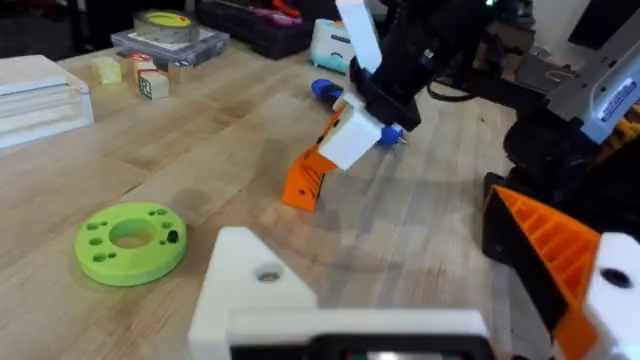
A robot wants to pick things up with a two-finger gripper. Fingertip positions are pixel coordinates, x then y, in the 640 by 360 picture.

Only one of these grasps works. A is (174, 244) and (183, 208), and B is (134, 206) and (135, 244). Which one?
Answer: B

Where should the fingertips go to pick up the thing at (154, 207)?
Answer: [[137, 245], [196, 235]]

